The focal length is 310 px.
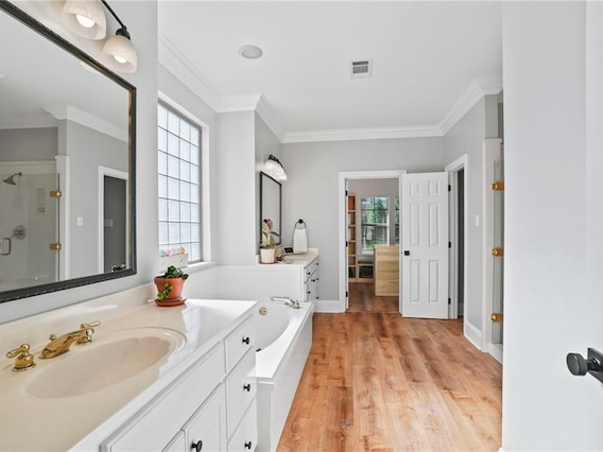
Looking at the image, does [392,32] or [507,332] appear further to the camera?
[392,32]

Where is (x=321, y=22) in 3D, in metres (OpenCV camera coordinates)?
(0.13, -1.35, 2.07)

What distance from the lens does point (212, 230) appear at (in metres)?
3.27

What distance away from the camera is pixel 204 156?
3207 mm

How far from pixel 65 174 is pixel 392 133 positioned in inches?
161

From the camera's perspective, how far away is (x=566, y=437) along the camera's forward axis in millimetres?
1098

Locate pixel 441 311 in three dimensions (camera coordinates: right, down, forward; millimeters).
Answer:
(1853, 1132, 4143)

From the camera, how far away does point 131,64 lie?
138 cm

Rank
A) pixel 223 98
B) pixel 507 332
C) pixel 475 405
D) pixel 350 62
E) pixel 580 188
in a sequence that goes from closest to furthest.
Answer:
pixel 580 188, pixel 507 332, pixel 475 405, pixel 350 62, pixel 223 98

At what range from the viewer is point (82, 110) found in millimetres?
1210

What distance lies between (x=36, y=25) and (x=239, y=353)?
138 centimetres

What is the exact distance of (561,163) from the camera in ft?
3.66

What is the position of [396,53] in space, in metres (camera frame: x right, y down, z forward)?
(0.75, -1.36, 2.46)

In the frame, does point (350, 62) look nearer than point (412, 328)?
Yes

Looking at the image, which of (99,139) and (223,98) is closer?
(99,139)

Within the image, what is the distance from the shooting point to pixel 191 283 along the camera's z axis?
8.83ft

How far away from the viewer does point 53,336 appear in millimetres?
947

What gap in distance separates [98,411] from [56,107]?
1.02m

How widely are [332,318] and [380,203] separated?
3.82 metres

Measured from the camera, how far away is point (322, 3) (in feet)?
6.23

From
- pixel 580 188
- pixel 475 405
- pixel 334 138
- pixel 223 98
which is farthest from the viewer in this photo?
pixel 334 138

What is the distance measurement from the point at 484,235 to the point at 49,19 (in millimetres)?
3374

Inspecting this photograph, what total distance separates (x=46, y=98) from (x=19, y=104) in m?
0.11
